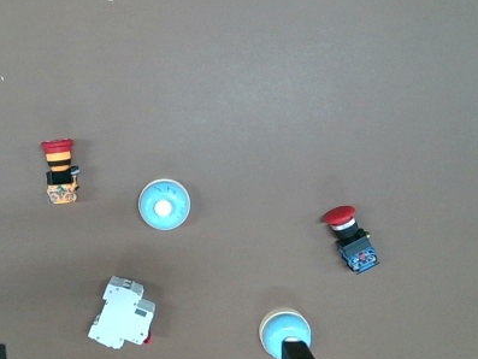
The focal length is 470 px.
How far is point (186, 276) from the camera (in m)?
0.600
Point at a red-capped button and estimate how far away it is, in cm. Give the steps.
Location: (342, 215)
Edges: (327, 221), (354, 209)
Apparent size = sqrt((354 - 327)**2 + (221 - 209)**2) = 30 px
True size ~ 3.5 cm
Distance from the camera = focal length * true size / apparent size = 470 * 3.5 / 30 = 54.8 cm
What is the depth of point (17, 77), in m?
0.580
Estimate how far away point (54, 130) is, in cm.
58.6
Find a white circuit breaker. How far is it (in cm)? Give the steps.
Location: (125, 318)
Edges: (114, 347), (138, 283)
Apparent size = sqrt((138 - 114)**2 + (347 - 283)**2) = 68 px
True size ~ 8.4 cm
Distance from the camera = focal length * true size / apparent size = 470 * 8.4 / 68 = 58.1 cm
